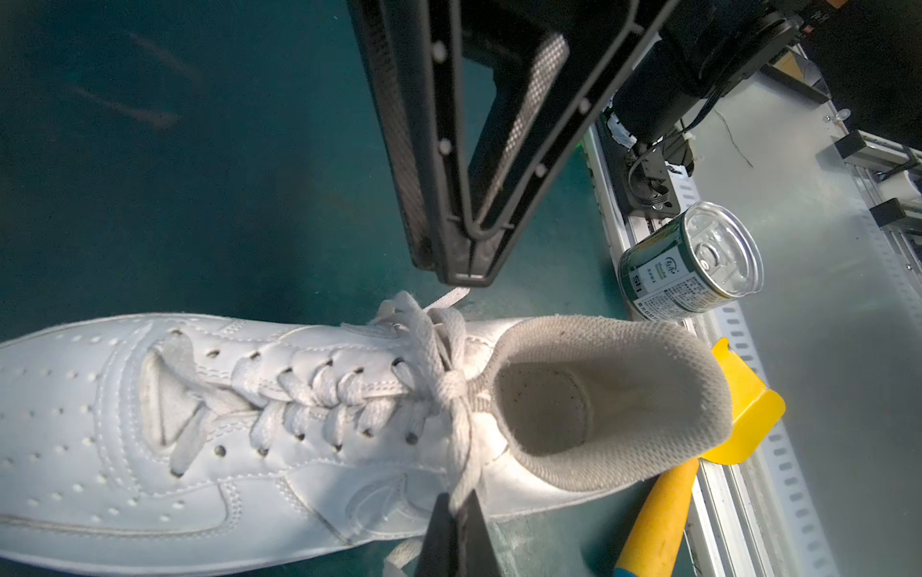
Input: Suppose the tin can @ [693, 267] gets packed so it sits right over the shoe @ [209, 445]. In the photo, does the tin can @ [693, 267] move right or left?
Output: Left.
Input: Were the wrist camera rolled upside down about its lens axis, would the tin can @ [693, 267] show up to the left or right of the shoe @ [209, 445]?
Output: Left.
